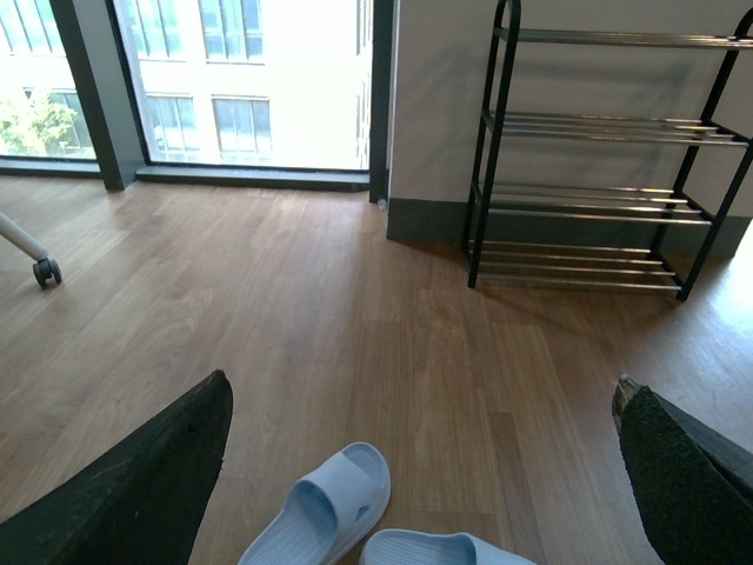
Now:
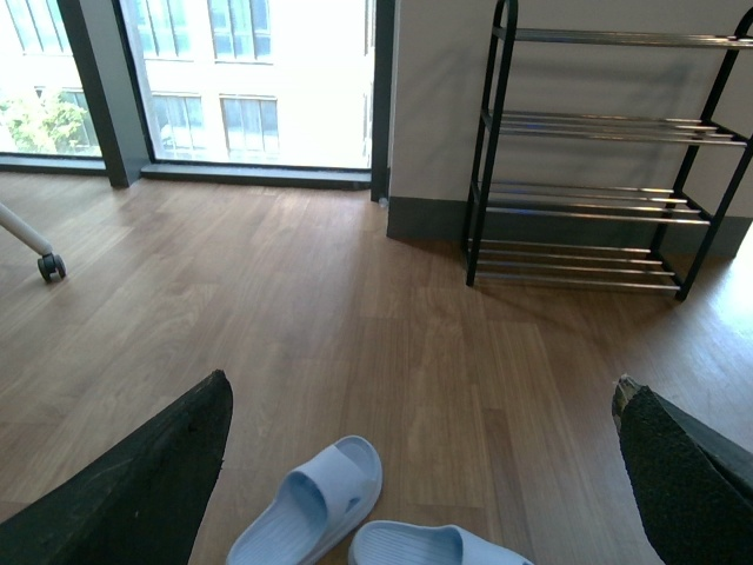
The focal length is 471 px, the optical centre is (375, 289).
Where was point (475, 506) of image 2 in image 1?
[485, 512]
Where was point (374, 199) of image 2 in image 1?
[373, 200]
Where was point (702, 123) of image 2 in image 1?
[703, 123]
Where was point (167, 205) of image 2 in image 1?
[164, 208]
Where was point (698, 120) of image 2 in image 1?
[698, 120]
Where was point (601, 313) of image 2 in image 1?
[604, 314]
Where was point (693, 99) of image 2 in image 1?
[693, 99]
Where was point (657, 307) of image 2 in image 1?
[658, 308]
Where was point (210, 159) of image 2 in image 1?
[204, 161]
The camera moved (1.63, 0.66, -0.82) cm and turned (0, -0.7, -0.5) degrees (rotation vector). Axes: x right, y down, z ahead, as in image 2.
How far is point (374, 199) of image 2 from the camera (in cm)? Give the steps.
In image 1: (373, 200)
Lens distortion: small
With the camera's turn undone = (373, 200) rotated by (0, 0.7, 0.5) degrees = (380, 200)
Disparity in x = 380 - 374 = 6 px, too small to triangulate
Depth by eye ≈ 151.0 cm
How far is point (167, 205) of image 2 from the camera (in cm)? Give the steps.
In image 1: (164, 208)
Lens distortion: small
With the camera's turn undone = (164, 208) rotated by (0, 0.7, 0.5) degrees = (172, 207)
Disparity in x = 172 - 167 = 5 px, too small to triangulate
Depth by eye ≈ 146.2 cm
